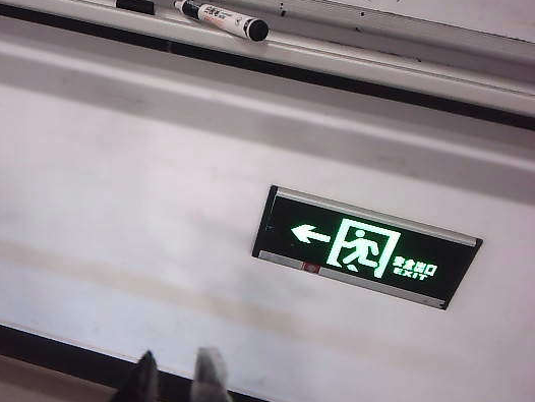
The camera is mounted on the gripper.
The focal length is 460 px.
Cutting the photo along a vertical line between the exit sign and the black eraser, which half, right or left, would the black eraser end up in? left
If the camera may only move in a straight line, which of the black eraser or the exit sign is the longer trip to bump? the exit sign
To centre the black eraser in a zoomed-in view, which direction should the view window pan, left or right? left
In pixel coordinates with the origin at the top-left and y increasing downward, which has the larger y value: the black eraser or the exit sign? the exit sign
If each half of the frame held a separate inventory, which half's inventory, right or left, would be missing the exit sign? left
